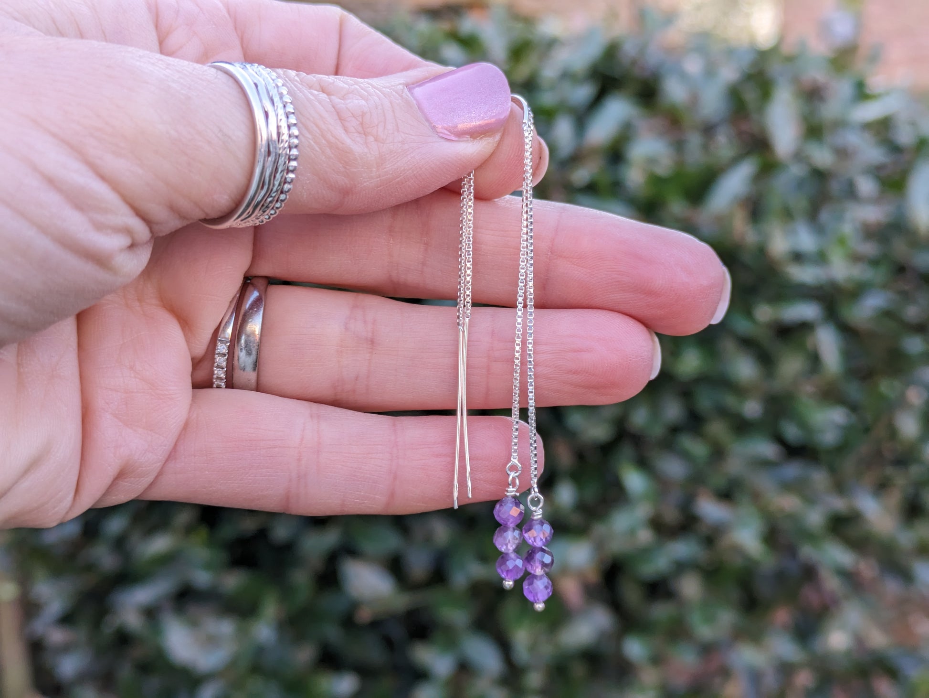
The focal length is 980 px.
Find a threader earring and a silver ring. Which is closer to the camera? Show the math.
Threader earring: at (512, 493), depth ≈ 15.2 cm
Silver ring: at (266, 146), depth ≈ 13.2 cm
Comparison: 13.2 < 15.2
Answer: silver ring
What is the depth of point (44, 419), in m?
0.142
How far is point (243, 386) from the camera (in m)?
0.161
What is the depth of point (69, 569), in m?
0.179
